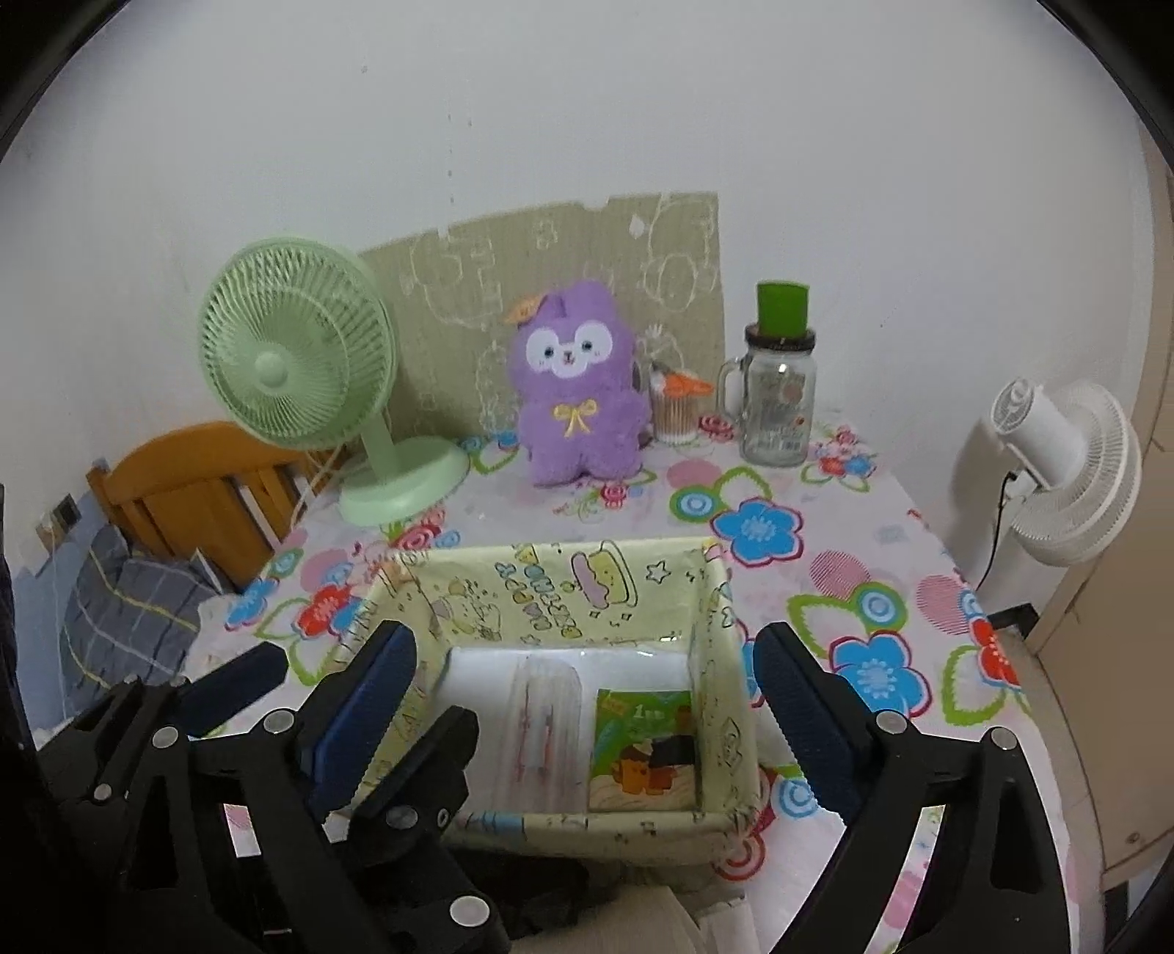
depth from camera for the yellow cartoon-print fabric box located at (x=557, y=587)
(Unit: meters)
0.261 meters.
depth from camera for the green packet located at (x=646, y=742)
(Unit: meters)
0.212 meters.
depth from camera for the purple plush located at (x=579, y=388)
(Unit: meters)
0.446 meters.
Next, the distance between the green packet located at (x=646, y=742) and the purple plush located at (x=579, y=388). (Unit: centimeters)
33.8 centimeters.
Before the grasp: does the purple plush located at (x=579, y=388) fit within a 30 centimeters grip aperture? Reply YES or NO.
YES.
